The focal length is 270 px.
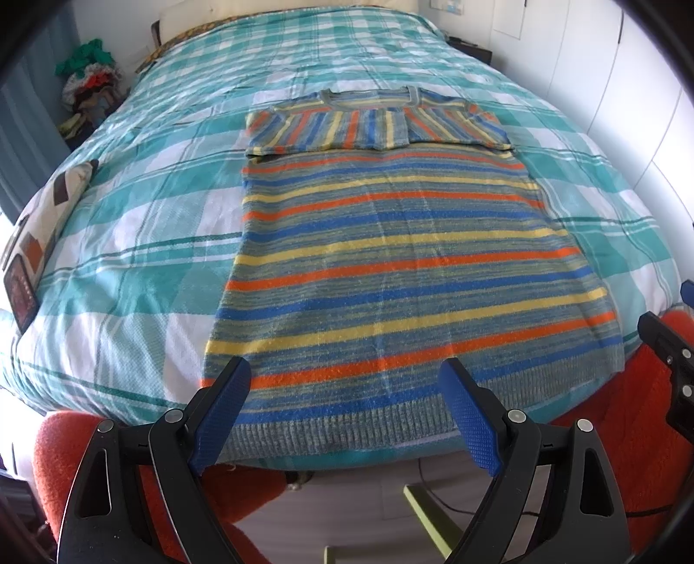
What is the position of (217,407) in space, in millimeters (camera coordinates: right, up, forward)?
(-43, -41, 78)

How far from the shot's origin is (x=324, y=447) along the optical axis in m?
0.154

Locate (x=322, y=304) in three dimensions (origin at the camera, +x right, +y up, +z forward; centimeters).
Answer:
(-1.5, -1.3, 19.3)

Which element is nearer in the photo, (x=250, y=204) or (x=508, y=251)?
(x=508, y=251)

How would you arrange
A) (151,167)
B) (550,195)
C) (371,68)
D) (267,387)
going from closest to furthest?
(267,387), (550,195), (151,167), (371,68)

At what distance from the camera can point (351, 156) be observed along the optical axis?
291 mm

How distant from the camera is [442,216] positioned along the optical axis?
0.767ft

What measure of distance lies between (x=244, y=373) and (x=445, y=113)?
1.528ft

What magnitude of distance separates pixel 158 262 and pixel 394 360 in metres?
0.247

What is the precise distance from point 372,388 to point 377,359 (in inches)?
0.81

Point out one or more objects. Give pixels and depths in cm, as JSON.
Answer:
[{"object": "striped sweater", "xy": [391, 269], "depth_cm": 20.8}, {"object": "ribbed hem", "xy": [391, 430], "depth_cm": 15.4}, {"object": "wide bed", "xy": [130, 243], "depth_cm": 24.9}]

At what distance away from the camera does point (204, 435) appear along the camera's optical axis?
0.064 metres

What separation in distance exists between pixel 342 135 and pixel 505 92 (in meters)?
0.513

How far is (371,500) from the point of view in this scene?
465 mm

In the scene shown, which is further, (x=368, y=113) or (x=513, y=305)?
(x=368, y=113)

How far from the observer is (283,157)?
0.301m

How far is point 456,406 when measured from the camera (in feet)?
0.295

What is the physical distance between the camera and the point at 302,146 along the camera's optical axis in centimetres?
30.4
